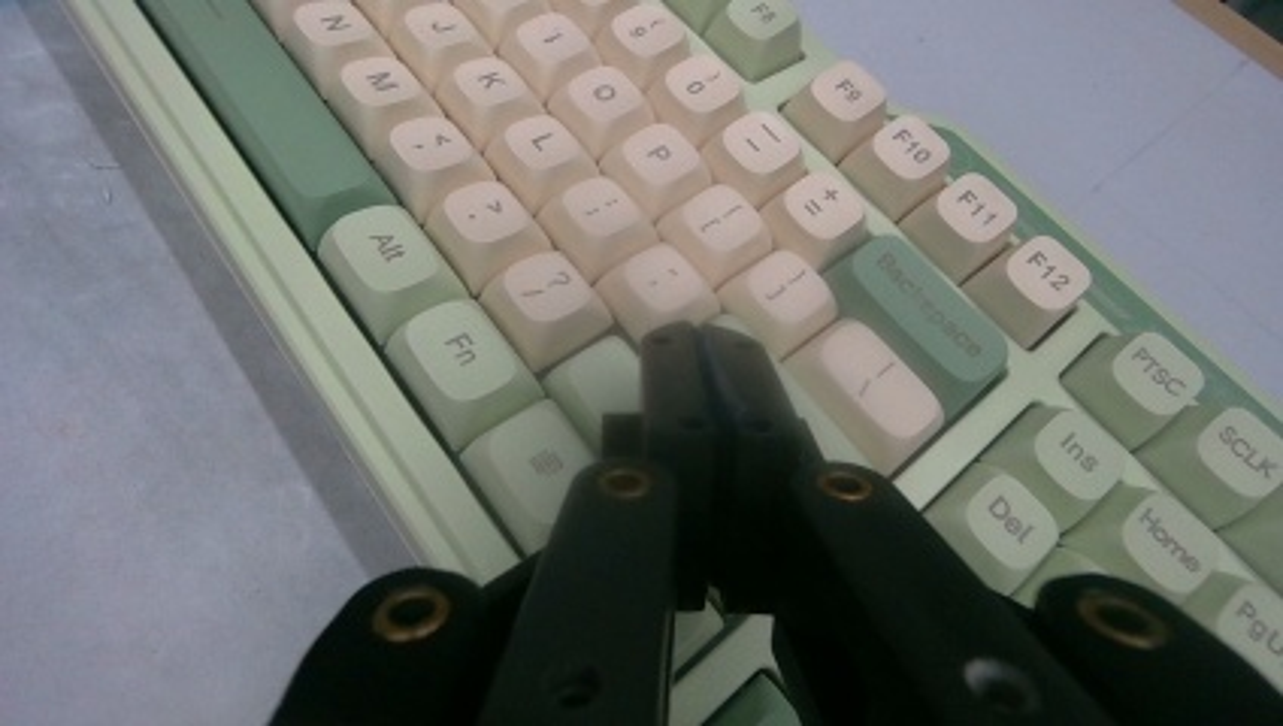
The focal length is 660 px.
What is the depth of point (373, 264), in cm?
11.0
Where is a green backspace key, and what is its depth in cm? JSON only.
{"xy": [921, 313], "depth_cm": 12.3}
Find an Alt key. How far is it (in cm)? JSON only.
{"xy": [388, 249], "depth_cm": 11.2}
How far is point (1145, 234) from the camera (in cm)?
20.8
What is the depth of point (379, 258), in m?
0.111
